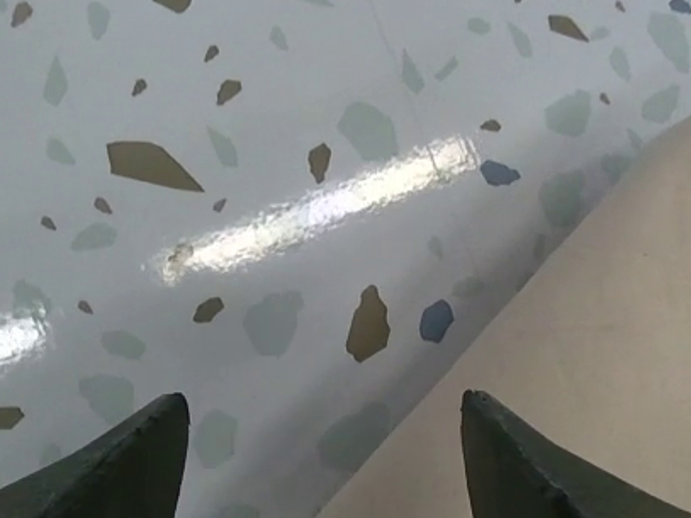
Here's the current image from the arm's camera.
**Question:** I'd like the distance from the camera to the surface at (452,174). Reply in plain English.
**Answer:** 24.3 centimeters from the camera.

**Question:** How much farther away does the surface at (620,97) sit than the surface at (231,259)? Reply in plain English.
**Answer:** Roughly 3.6 centimeters farther from the camera.

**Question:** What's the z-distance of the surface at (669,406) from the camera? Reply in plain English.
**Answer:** The camera is 17.6 centimeters from the surface at (669,406).

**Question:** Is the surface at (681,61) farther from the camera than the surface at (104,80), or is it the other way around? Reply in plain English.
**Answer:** Farther: the surface at (681,61)

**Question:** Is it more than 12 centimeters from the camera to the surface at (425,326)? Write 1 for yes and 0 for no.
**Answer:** 1

